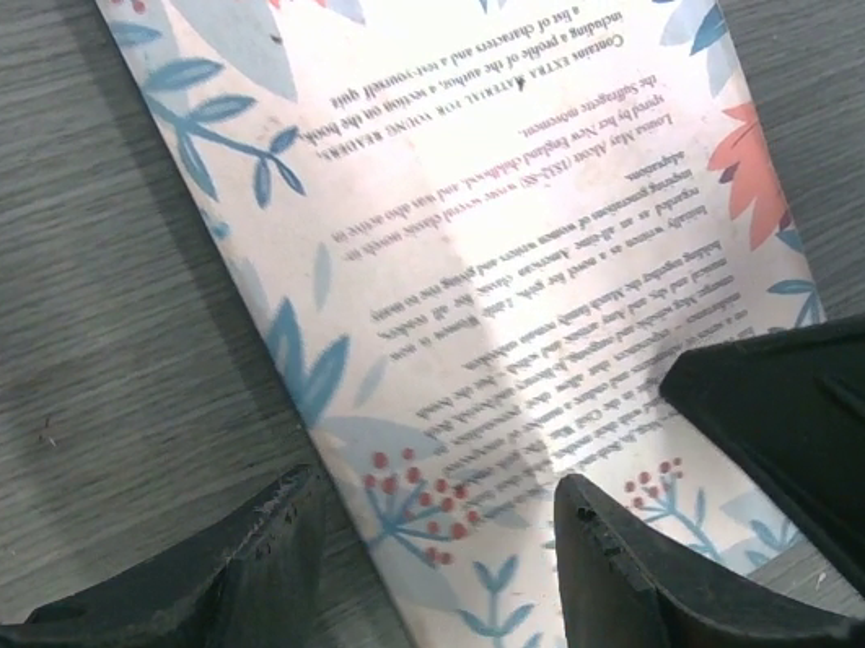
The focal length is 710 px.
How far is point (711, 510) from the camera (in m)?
0.172
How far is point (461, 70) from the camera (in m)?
0.152
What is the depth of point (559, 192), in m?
0.157
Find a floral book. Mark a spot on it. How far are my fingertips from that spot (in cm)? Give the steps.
Where the fingertips would meet: at (435, 480), depth: about 14.9 cm
Floral book: at (474, 166), depth: about 15.3 cm
Ahead = object depth - fingertip depth = 15.3 - 14.9 = 0.4 cm
Right of the fingertips: about 0.8 cm
Down from the fingertips: about -6.8 cm
Total distance = sqrt(ahead^2 + right^2 + down^2) = sqrt(0.4^2 + 0.8^2 + (-6.8)^2) = 6.9 cm
